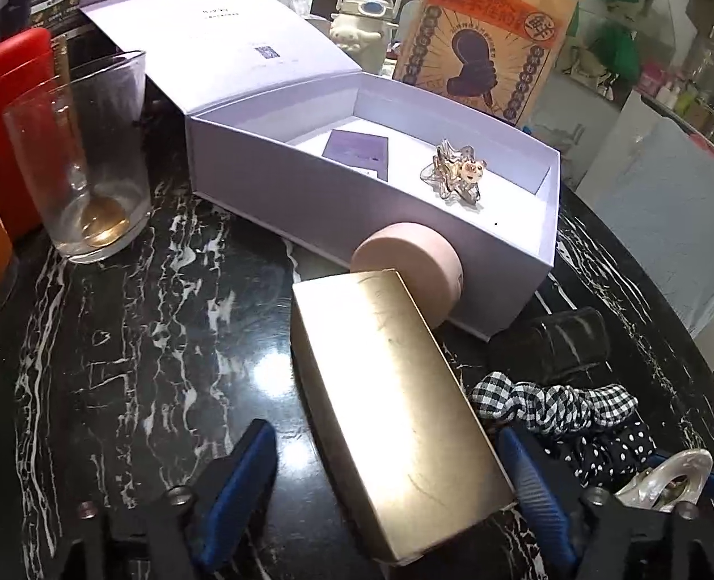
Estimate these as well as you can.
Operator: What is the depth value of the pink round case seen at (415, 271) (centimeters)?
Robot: 14.2 centimeters
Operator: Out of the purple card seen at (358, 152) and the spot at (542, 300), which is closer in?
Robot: the spot at (542, 300)
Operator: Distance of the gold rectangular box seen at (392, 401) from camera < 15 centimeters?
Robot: yes
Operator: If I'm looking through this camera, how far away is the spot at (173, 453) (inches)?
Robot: 4.3 inches
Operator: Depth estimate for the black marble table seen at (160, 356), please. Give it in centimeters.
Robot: 13.7 centimeters
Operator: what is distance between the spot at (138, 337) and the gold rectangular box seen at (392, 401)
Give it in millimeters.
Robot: 123 millimeters
